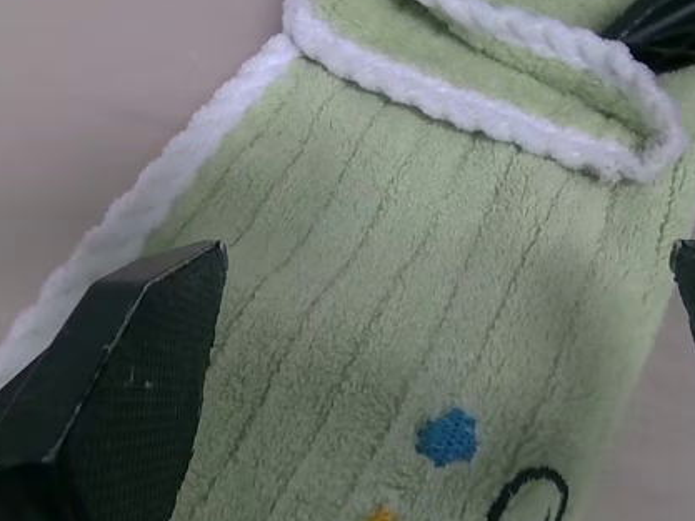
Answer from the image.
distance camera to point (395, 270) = 13.4 cm.
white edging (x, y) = (505, 32)
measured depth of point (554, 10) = 16.1 cm.
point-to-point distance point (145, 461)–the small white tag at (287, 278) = Not in this picture.
